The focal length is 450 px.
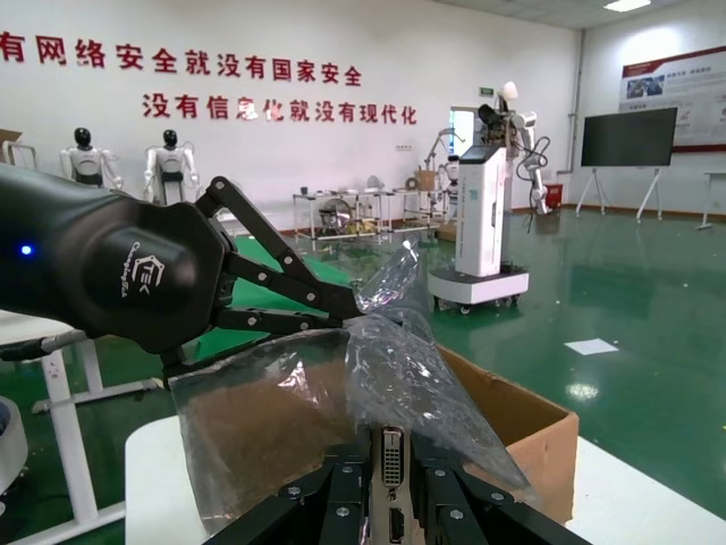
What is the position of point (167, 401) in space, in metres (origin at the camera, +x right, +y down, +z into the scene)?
(-0.972, 0.618, 2.169)

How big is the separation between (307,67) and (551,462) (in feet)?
21.68

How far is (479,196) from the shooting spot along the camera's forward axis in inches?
121.82

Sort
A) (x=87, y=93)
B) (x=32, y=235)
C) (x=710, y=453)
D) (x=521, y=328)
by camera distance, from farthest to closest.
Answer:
(x=87, y=93) → (x=521, y=328) → (x=710, y=453) → (x=32, y=235)

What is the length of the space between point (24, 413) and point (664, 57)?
305.47 inches

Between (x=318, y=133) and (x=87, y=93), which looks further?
(x=318, y=133)

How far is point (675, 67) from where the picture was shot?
5.85 meters

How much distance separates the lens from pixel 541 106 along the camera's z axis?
7.42 metres

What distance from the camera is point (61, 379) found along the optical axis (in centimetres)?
127.9

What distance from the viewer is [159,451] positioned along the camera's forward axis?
2.137ft

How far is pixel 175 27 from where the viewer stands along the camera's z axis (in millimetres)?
5495

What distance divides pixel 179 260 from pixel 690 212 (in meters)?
7.19

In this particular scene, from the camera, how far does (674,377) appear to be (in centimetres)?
221.8

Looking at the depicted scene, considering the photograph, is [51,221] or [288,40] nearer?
[51,221]

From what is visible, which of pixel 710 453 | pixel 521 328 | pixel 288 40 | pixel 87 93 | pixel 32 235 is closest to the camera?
pixel 32 235

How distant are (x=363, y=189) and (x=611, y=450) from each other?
5.46 meters

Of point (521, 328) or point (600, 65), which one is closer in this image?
point (521, 328)

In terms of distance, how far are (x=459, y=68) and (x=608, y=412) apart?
6279mm

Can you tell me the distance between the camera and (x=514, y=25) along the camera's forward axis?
23.114 feet

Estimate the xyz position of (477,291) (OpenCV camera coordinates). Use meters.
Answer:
(0.779, 0.111, 3.106)

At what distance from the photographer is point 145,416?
205.4 cm

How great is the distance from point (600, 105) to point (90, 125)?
23.190ft

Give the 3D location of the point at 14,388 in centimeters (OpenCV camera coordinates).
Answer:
(-186.3, 60.2, 233.0)
